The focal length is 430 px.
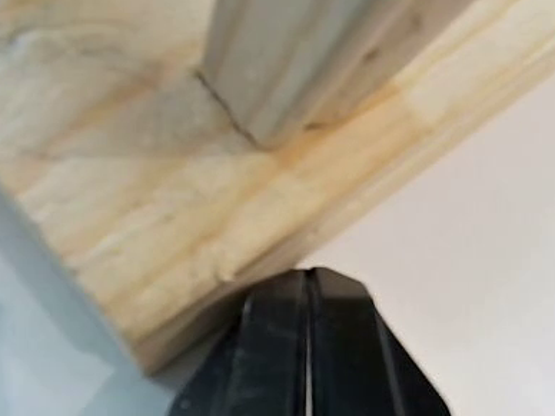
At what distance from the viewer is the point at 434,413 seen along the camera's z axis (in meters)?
0.06

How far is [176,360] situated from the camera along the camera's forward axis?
0.265 feet

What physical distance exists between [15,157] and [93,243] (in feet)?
0.06

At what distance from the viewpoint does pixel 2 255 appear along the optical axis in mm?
80

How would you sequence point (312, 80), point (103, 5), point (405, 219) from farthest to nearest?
point (405, 219) > point (103, 5) > point (312, 80)

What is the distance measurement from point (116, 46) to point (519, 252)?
109mm

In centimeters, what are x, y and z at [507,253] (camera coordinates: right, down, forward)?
(6.2, 1.2, 11.5)

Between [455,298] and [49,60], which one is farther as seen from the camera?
[455,298]

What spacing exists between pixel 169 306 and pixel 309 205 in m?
0.03

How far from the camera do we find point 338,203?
0.08 meters

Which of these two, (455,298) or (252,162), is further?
(455,298)

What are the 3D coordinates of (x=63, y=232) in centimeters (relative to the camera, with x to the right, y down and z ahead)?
(-3.4, 0.4, 7.1)

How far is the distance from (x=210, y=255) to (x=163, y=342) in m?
0.02

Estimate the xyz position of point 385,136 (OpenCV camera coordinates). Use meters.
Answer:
(0.022, -0.014, 0.089)

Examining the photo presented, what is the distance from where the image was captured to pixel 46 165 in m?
0.07

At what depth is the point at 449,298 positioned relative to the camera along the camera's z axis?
103 millimetres

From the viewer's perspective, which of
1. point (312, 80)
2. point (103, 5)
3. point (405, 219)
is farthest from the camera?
point (405, 219)

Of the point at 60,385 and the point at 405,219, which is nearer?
the point at 60,385

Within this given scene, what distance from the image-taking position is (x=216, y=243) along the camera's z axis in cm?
7.3

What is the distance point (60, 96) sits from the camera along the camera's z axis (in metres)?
0.08

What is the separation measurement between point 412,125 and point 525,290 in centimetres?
5.8

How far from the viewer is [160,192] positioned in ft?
0.25
